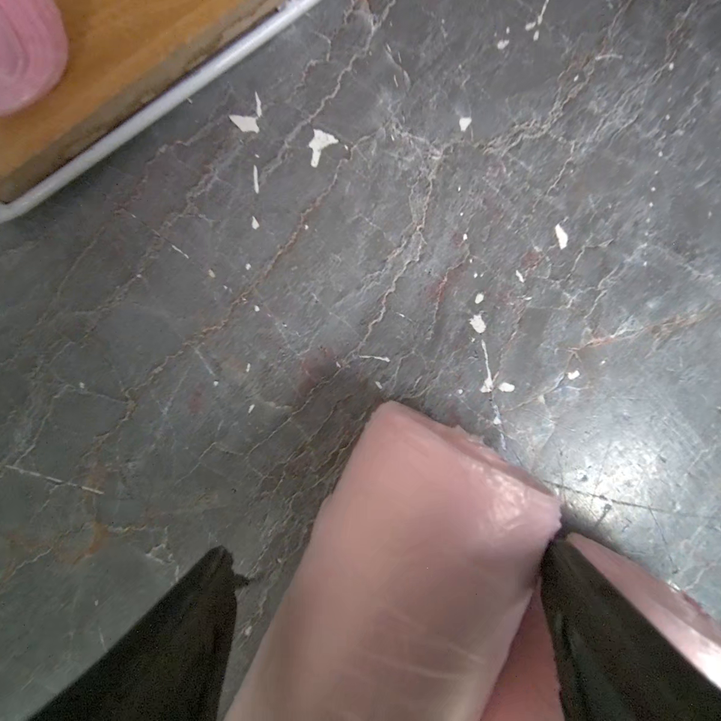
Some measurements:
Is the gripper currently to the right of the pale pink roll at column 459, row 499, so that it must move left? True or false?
false
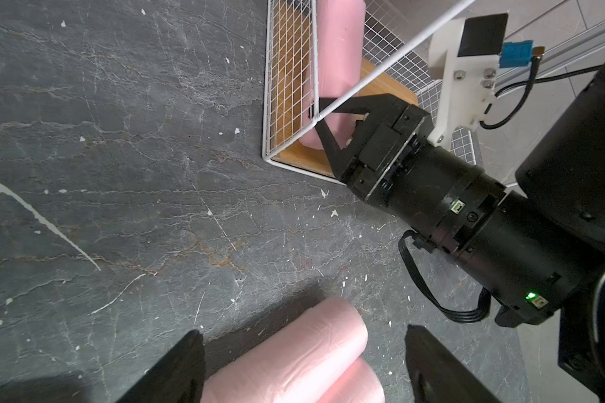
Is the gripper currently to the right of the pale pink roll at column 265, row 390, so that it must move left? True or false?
true
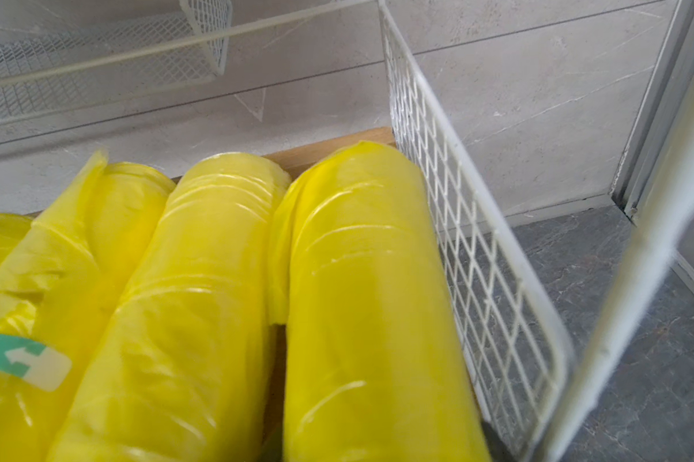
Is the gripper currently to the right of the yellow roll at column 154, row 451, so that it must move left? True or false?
true
